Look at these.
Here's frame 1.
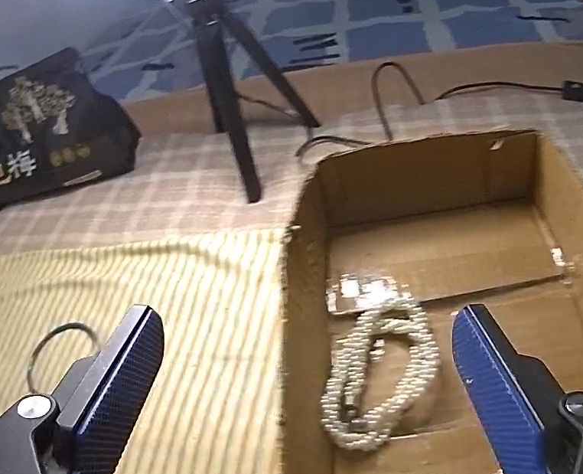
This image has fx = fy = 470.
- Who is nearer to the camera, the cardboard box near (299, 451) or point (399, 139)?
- the cardboard box near (299, 451)
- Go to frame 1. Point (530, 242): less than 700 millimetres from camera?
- yes
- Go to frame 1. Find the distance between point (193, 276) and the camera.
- 349 millimetres
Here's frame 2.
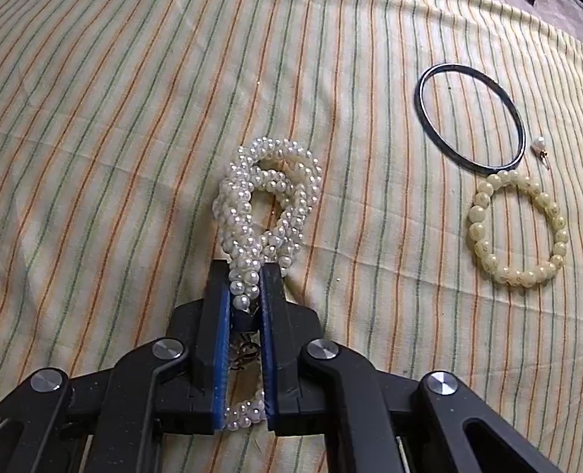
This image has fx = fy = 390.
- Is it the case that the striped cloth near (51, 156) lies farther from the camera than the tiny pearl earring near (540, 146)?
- no
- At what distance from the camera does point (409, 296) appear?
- 144 millimetres
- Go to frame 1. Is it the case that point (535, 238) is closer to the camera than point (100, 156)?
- yes
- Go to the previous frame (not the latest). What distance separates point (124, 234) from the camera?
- 407 millimetres
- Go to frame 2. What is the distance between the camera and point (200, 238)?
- 136 millimetres
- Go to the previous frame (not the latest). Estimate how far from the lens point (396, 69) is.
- 492 millimetres
